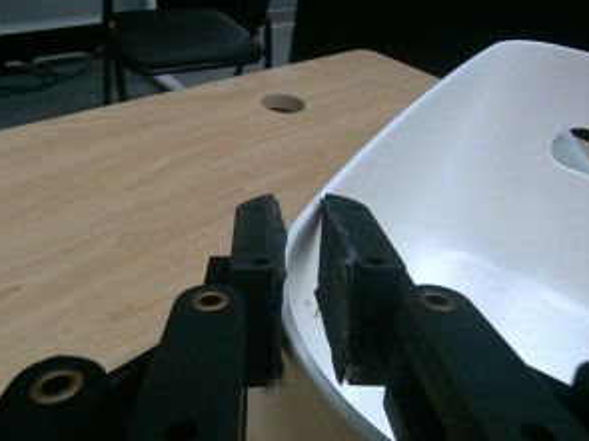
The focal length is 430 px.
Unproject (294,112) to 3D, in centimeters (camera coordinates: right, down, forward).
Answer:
(-0.1, -11.8, 47.5)

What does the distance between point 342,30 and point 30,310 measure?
4.071ft

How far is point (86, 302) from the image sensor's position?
0.247m

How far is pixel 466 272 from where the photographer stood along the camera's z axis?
276 millimetres

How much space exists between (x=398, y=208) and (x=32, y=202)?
0.260 metres

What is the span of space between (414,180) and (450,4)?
0.970 meters

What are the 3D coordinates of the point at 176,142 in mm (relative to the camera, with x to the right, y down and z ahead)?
(-110, -73, 397)

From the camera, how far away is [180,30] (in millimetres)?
1126

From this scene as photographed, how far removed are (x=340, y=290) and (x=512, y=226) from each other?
0.744 feet

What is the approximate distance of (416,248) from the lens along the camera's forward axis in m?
0.270

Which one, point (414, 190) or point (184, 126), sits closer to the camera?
point (414, 190)

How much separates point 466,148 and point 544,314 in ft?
0.352

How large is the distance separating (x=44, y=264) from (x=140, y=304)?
0.072 metres

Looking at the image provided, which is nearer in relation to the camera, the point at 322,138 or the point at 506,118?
the point at 506,118

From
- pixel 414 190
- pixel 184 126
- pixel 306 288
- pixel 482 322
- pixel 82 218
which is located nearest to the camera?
pixel 482 322

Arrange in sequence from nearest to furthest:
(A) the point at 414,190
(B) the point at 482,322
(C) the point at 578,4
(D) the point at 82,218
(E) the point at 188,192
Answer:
(B) the point at 482,322 → (A) the point at 414,190 → (D) the point at 82,218 → (E) the point at 188,192 → (C) the point at 578,4

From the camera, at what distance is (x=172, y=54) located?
1.005m

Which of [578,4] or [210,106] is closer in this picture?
[210,106]

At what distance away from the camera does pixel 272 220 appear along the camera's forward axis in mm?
95

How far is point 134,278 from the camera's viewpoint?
0.874 ft

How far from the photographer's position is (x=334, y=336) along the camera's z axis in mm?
88

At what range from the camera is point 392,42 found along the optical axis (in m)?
1.171

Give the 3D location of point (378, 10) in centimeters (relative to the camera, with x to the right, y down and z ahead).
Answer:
(22.0, -55.6, 116.8)
